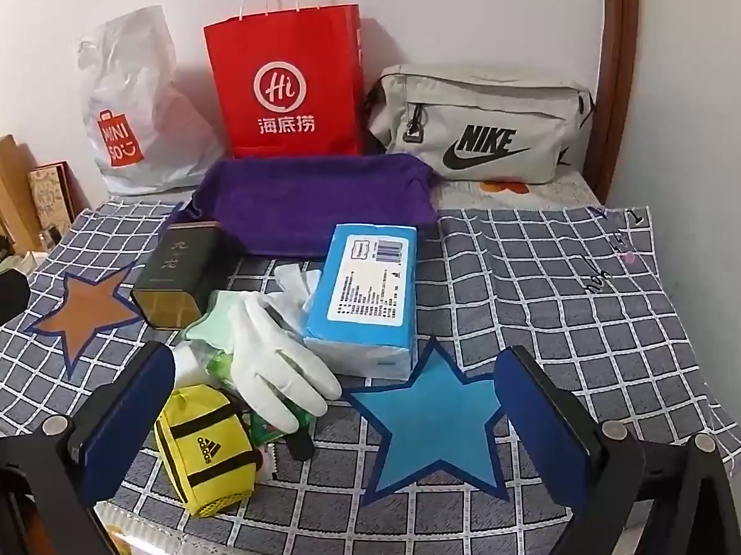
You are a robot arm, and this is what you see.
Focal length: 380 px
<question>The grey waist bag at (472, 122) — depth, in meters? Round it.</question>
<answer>0.53 meters, roughly.</answer>
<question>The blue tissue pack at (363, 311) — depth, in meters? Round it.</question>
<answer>0.32 meters, roughly.</answer>
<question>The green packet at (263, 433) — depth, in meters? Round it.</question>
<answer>0.28 meters, roughly.</answer>
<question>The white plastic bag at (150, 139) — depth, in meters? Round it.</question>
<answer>0.54 meters, roughly.</answer>
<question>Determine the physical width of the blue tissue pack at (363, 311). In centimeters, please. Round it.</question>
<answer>9 centimeters wide.</answer>
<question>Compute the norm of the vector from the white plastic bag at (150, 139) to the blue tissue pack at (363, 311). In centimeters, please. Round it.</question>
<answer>45 centimeters</answer>
